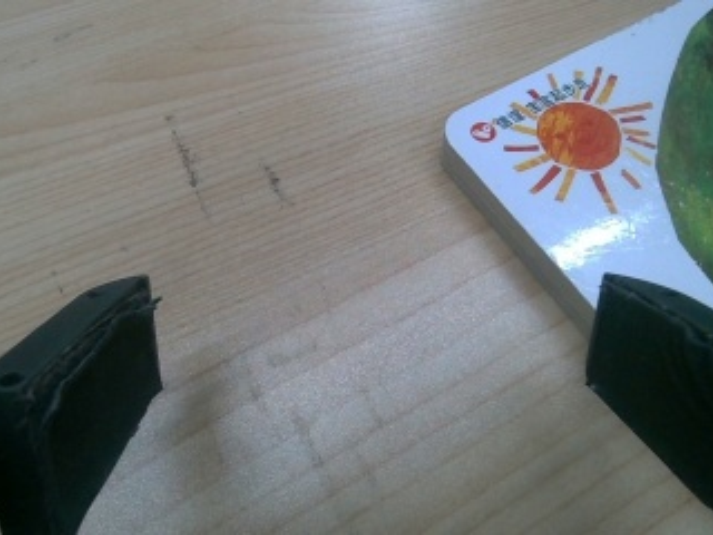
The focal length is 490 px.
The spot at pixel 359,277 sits 5.0 inches from the camera.
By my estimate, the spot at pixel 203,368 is 4.5 inches from the camera.
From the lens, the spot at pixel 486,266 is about 5.1 inches away.
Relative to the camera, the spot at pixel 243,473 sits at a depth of 4.1 inches.
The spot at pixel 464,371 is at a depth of 4.6 inches.
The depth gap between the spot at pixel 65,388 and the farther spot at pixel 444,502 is 1.7 inches.
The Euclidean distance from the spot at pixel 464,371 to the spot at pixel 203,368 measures 2.4 inches.
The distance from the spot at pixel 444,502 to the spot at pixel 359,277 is 2.2 inches.
